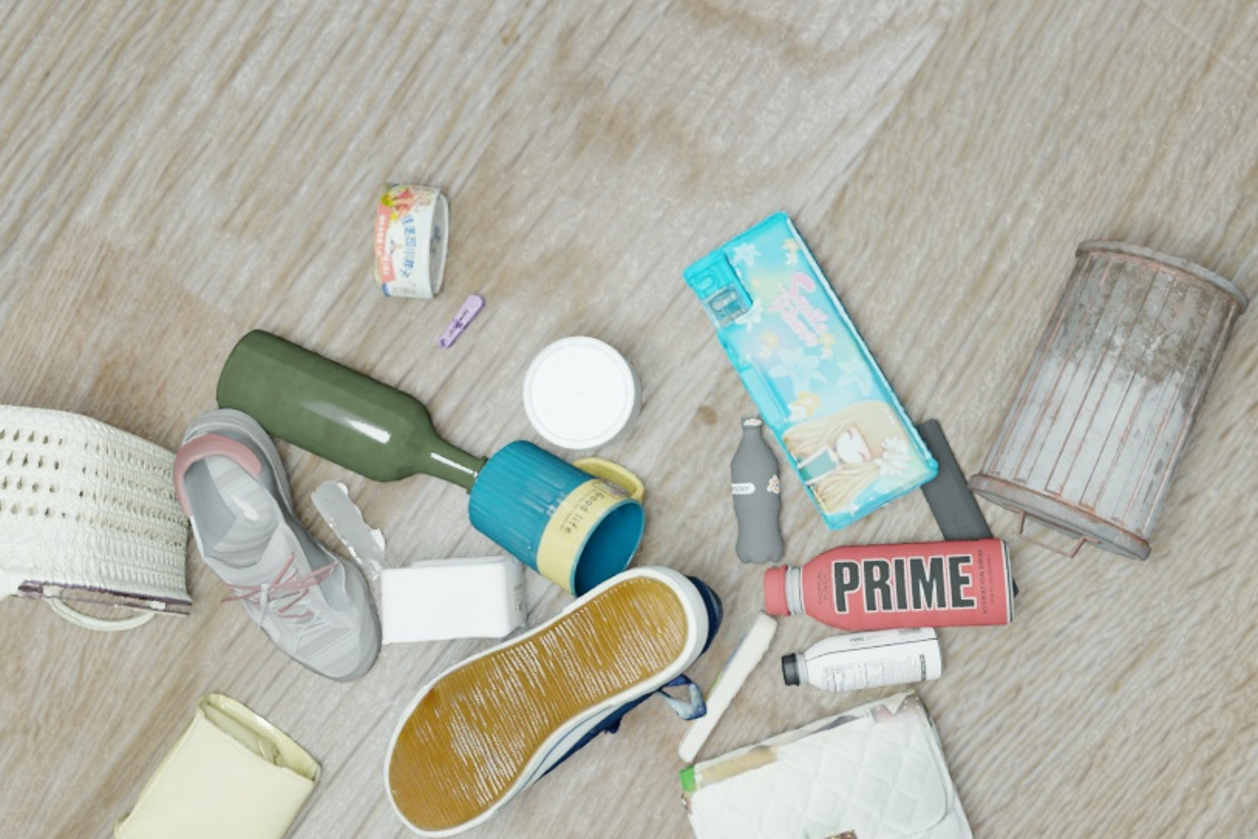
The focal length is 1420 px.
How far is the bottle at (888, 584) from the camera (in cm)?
104.0
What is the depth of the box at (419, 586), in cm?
105.2
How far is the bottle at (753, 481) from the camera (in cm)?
106.7
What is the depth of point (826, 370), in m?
1.036
